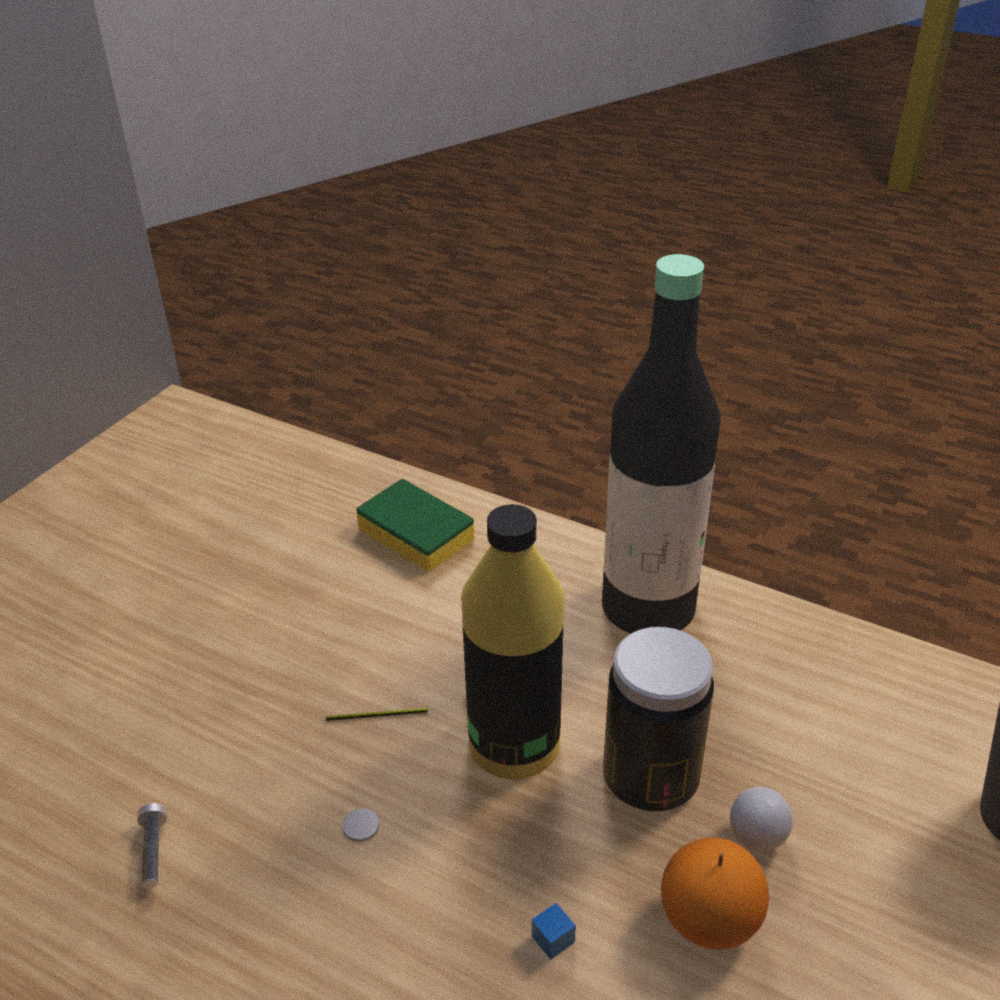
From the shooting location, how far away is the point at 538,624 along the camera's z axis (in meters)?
0.685

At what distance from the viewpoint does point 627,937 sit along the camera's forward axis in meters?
0.680

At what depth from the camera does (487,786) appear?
0.768 meters

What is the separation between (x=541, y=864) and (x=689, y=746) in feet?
0.402

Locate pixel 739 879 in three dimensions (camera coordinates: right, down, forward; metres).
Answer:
(0.138, 0.219, 0.646)

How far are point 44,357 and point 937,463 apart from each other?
5.910 feet

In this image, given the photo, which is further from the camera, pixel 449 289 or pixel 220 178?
pixel 220 178

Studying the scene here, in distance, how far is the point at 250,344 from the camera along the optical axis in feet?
8.766

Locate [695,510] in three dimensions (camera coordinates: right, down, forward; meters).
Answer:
(0.141, 0.008, 0.805)

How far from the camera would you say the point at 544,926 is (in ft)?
2.185

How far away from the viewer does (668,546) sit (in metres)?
0.817

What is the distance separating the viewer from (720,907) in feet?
2.096

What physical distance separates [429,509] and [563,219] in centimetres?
237.5

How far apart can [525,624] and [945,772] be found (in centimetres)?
32.5

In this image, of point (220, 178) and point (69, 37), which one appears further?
point (220, 178)

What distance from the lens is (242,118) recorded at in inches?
125.17

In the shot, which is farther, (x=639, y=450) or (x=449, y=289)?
(x=449, y=289)

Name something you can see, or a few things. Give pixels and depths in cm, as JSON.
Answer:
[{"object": "ball", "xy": [761, 819], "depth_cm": 70.2}, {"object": "coin", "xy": [360, 824], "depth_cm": 74.4}]
